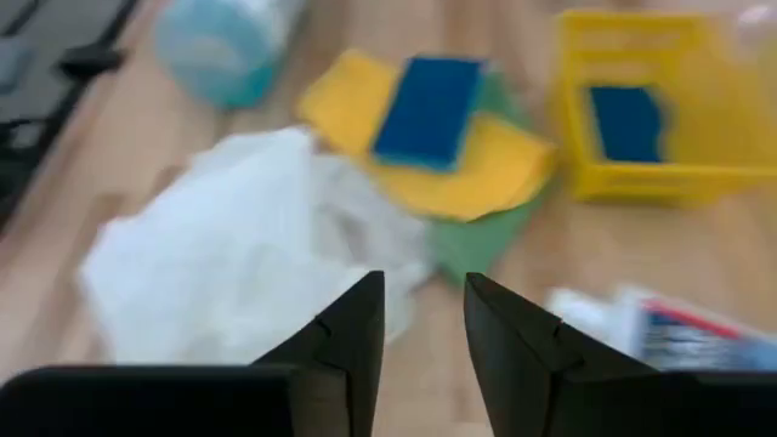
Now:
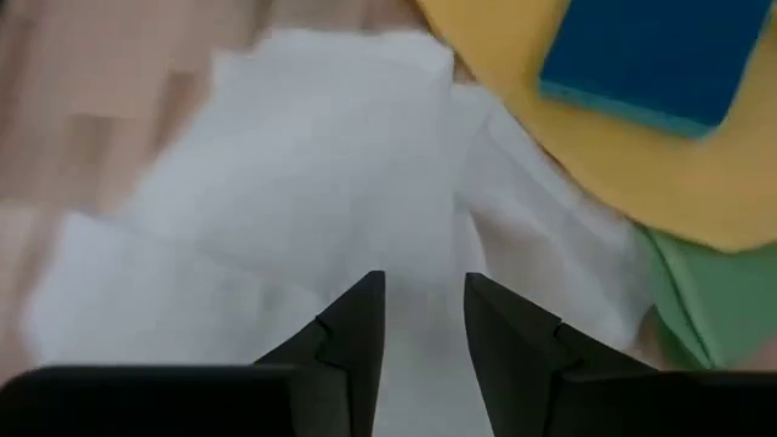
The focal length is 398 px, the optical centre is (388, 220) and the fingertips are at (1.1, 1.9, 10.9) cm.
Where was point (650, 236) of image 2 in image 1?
[436, 225]
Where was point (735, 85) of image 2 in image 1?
[457, 138]
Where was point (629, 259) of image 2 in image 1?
[428, 239]
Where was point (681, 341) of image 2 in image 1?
[456, 272]
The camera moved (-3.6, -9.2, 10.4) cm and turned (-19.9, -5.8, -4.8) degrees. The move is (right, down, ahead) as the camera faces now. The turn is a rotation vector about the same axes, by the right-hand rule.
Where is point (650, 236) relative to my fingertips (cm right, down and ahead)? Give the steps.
In image 1: (436, 225)
Lens distortion: small
Without the rotation = (436, 225) rotated by (19.9, 5.8, 4.8) degrees = (487, 87)
Disparity in x = 487 − 650 = -163 px
Pixels from centre = 487 − 388 = 99 px
Depth = (focal length × move right − pixels from centre × move ahead) / disparity = (398 × (-3.6) − 99 × 10.4) / (-163) = (-1432.8 − 1029.6) / (-163) = -2462.4 / (-163) = 15.1 cm
Right of the camera = (x − centre x) × depth / focal length = (650 − 388) × 15.1 / 398 = 9.9 cm
Down from the camera = (y − centre y) × depth / focal length = (236 − 220) × 15.1 / 398 = 0.6 cm
From the fingertips = (right, down, depth) − fingertips = (9.9, 0.6, 15.1) − (1.1, 1.9, 10.9) = (8.8, -1.3, 4.2) cm
Would closing now pinch that exact spot? no
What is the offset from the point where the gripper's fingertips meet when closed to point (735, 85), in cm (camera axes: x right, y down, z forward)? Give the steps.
In image 1: (457, 138)
Lens distortion: small
Without the rotation = (457, 138) rotated by (19.9, 5.8, 4.8) degrees = (528, -19)
Disparity in x = 528 − 735 = -207 px
Pixels from centre = 528 − 388 = 140 px
Depth = (focal length × move right − pixels from centre × move ahead) / disparity = (398 × (-3.6) − 140 × 10.4) / (-207) = (-1432.8 − 1456) / (-207) = -2888.8 / (-207) = 14.0 cm
Right of the camera = (x − centre x) × depth / focal length = (735 − 388) × 14.0 / 398 = 12.2 cm
Down from the camera = (y − centre y) × depth / focal length = (85 − 220) × 14.0 / 398 = -4.7 cm
From the fingertips = (right, down, depth) − fingertips = (12.2, -4.7, 14.0) − (1.1, 1.9, 10.9) = (11.1, -6.6, 3.1) cm
Would closing now pinch that exact spot? no
